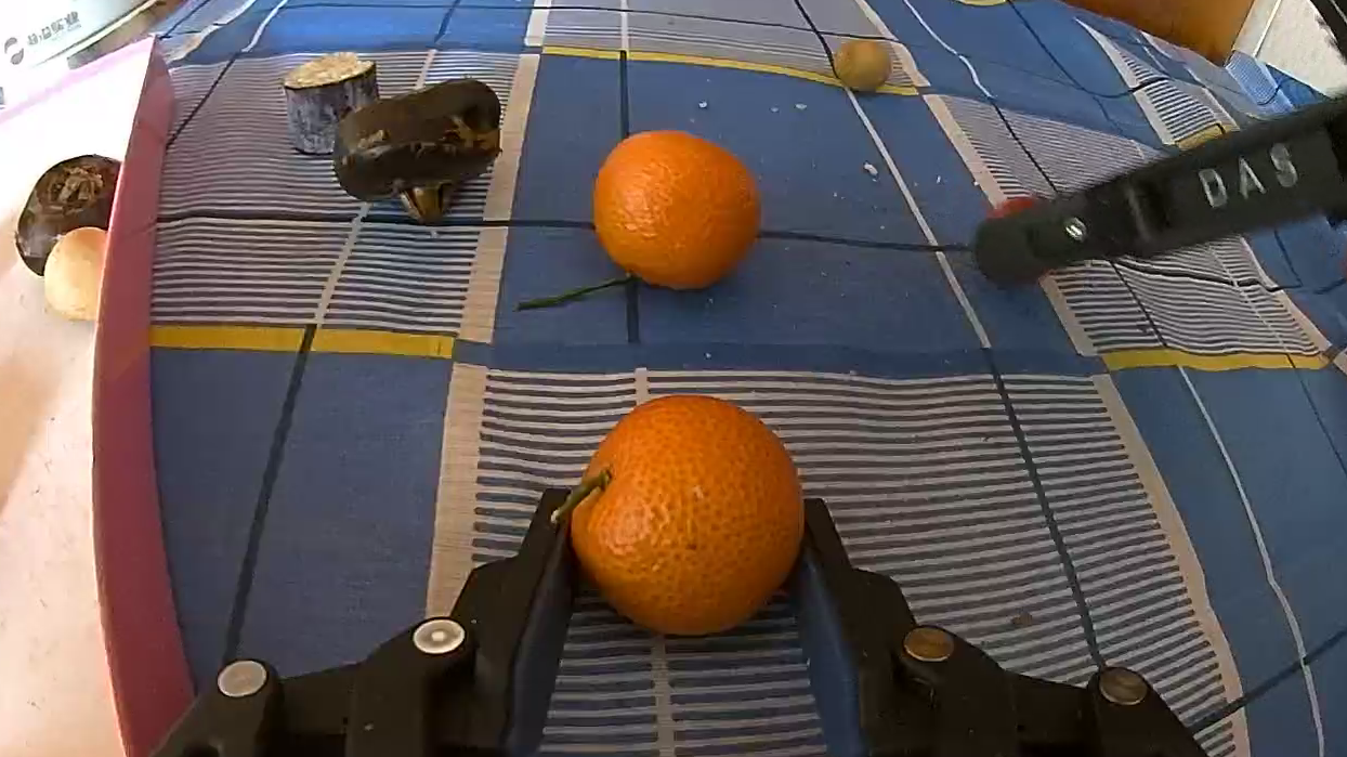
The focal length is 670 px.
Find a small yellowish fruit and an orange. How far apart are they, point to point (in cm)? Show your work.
Small yellowish fruit: pixel (862, 61), depth: about 25.3 cm
Orange: pixel (688, 539), depth: about 9.1 cm
Gap across the image: about 16.2 cm
Depth gap = 25.3 - 9.1 = 16.2 cm
Distance = sqrt(gap across the image^2 + depth gap^2) = sqrt(16.2^2 + 16.2^2) = 22.9 cm
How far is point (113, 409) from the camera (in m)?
0.09
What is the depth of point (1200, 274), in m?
0.22
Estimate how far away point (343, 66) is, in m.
0.19
